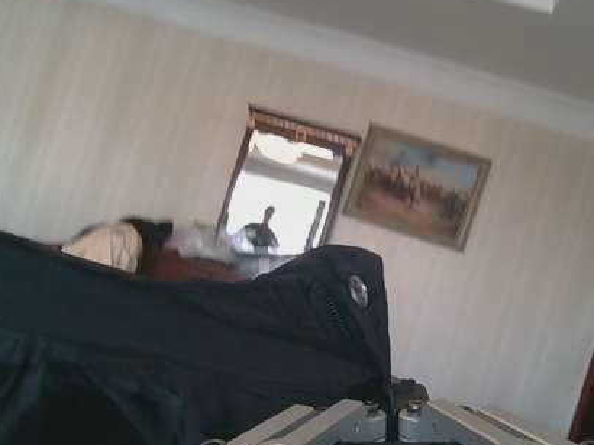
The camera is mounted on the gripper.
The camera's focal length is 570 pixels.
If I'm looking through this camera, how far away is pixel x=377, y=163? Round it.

I'd estimate 3.7 metres.

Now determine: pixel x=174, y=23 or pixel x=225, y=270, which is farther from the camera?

It's pixel x=174, y=23.

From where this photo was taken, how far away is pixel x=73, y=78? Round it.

Its depth is about 4.1 metres.

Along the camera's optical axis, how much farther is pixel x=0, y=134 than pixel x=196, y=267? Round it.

0.8 metres farther.

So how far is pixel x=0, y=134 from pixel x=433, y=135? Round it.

2.9 metres

